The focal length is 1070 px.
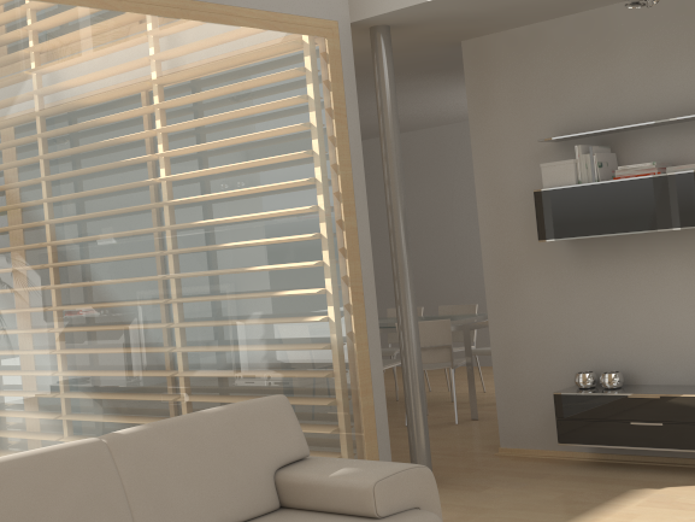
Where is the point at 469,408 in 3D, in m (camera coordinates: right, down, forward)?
(1.02, 1.23, 8.95)

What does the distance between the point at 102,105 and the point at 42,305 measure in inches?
36.9

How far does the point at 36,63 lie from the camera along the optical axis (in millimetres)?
4659

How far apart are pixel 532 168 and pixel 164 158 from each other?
250 cm

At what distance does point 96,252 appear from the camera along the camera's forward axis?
4818 mm

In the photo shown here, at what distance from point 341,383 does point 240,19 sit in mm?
1997

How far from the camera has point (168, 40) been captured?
516 cm

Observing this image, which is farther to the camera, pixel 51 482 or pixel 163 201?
pixel 163 201

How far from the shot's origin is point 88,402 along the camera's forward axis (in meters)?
4.75

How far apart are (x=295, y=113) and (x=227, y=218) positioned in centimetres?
76

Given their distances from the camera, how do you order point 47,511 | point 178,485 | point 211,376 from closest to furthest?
point 47,511 → point 178,485 → point 211,376

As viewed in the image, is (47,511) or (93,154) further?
(93,154)

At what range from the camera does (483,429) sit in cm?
787

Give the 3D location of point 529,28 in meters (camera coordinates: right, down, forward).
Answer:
(1.13, -1.45, 6.52)

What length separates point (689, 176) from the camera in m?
5.54

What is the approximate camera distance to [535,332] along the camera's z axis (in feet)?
21.9

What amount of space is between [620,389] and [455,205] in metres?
5.93

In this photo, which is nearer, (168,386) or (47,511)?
(47,511)

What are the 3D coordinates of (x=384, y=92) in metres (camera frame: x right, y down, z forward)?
(0.22, -0.98, 6.20)

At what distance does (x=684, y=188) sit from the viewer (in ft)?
18.3

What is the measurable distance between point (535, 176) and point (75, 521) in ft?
12.6

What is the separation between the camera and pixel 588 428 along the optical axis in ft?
20.0

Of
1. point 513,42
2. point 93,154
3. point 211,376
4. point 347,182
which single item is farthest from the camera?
point 513,42
